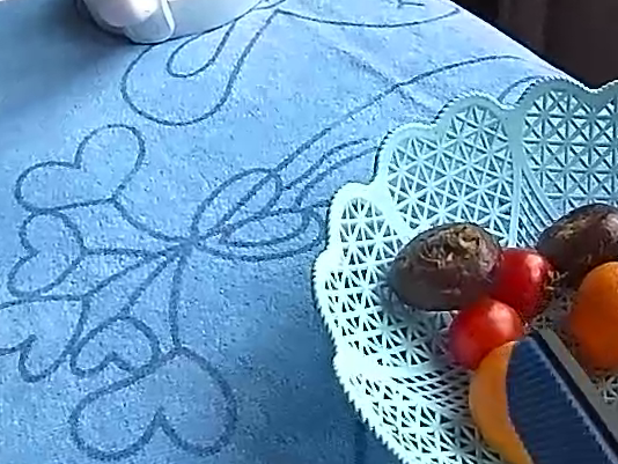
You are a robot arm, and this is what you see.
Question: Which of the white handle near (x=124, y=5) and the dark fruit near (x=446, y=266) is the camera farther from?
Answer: white handle

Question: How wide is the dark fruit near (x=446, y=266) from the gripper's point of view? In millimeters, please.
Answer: 37

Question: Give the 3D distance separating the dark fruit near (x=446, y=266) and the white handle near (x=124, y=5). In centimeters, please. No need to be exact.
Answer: 27

